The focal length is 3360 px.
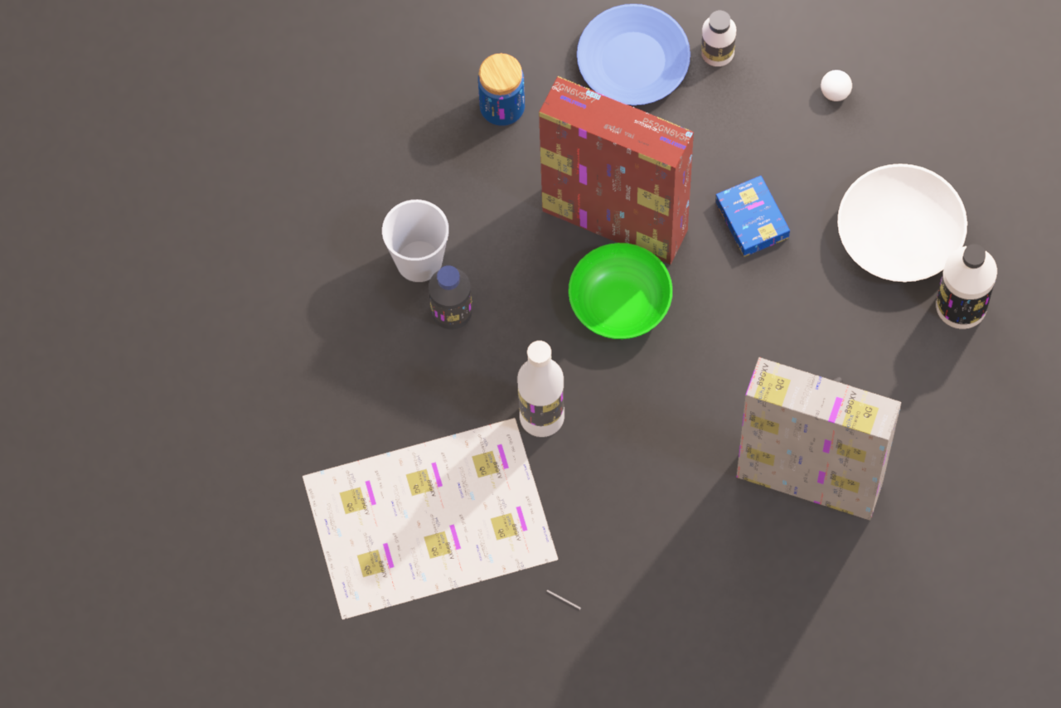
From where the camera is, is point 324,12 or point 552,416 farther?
point 324,12

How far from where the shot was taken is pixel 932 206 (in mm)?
4648

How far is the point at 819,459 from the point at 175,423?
34.70 inches

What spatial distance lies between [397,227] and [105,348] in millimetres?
432

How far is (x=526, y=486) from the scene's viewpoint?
4514 millimetres

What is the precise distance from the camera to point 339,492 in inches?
177.79

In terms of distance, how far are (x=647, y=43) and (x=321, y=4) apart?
0.470 meters

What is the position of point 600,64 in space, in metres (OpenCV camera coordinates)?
(0.099, -0.409, 4.745)

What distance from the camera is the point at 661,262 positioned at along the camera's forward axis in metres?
4.592

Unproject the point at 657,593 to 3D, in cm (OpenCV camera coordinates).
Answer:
(16.9, 31.7, 445.5)

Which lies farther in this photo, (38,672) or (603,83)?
(603,83)

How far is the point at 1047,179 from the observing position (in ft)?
15.325

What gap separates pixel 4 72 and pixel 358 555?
889 mm

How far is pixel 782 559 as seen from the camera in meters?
4.469

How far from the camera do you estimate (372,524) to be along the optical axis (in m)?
4.498

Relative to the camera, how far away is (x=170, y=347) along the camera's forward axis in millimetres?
4600

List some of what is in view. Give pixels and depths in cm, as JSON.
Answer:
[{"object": "bowl", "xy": [620, 291], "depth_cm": 461.5}, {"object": "box", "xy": [752, 215], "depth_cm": 463.0}]
